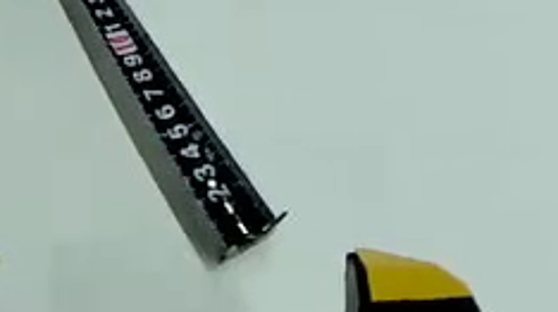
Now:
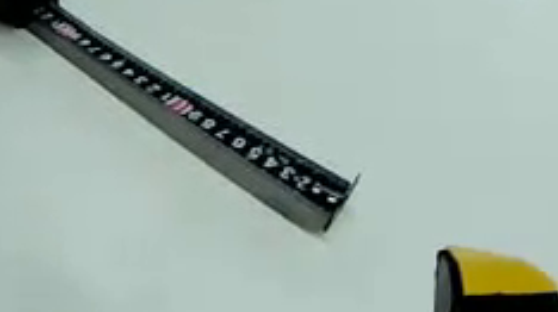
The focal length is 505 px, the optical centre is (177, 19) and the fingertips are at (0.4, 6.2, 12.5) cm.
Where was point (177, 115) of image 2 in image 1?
[112, 55]
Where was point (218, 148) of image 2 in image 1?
[137, 113]
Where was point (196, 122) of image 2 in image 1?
[129, 70]
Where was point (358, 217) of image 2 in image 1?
[272, 261]
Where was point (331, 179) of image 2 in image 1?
[254, 201]
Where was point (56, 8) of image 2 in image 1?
out of view
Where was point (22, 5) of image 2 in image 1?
out of view
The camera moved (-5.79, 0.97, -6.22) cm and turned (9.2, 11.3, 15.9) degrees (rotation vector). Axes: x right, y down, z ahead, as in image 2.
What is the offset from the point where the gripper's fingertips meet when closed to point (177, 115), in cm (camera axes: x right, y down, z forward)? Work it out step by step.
Match in image 1: (112, 55)
Lens distortion: small
Without the rotation = (112, 55) rotated by (-9.2, -11.3, -15.9) degrees = (30, 173)
Shift in x = 30 − 177 = -147 px
Pixels from centre = 30 − 177 = -147 px
Depth = (focal length × move right − pixels from centre × move ahead) / shift = (505 × (-5.79) − (-147) × (-6.22)) / (-147) = (-2923.95 − 914.34) / (-147) = -3838.29 / (-147) = 26.1 cm
Right of the camera = (x − centre x) × depth / focal length = (177 − 177) × 26.1 / 505 = 0.0 cm
Down from the camera = (y − centre y) × depth / focal length = (115 − 19) × 26.1 / 505 = 5.0 cm
Offset = (right, down, depth) − fingertips = (0.0, 5.0, 26.1) − (0.4, 6.2, 12.5) = (-0.4, -1.2, 13.6) cm
Between the fingers? no
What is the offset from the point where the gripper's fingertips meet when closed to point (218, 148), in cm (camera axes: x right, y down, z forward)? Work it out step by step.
Match in image 1: (137, 113)
Lens distortion: small
Without the rotation = (137, 113) rotated by (-9.2, -11.3, -15.9) degrees = (72, 226)
Shift in x = 72 − 218 = -146 px
Pixels from centre = 72 − 177 = -105 px
Depth = (focal length × move right − pixels from centre × move ahead) / shift = (505 × (-5.79) − (-105) × (-6.22)) / (-146) = (-2923.95 − 653.1) / (-146) = -3577.05 / (-146) = 24.5 cm
Right of the camera = (x − centre x) × depth / focal length = (218 − 177) × 24.5 / 505 = 2.0 cm
Down from the camera = (y − centre y) × depth / focal length = (148 − 19) × 24.5 / 505 = 6.3 cm
Offset = (right, down, depth) − fingertips = (2.0, 6.3, 24.5) − (0.4, 6.2, 12.5) = (1.6, 0.1, 12.0) cm
Between the fingers? no
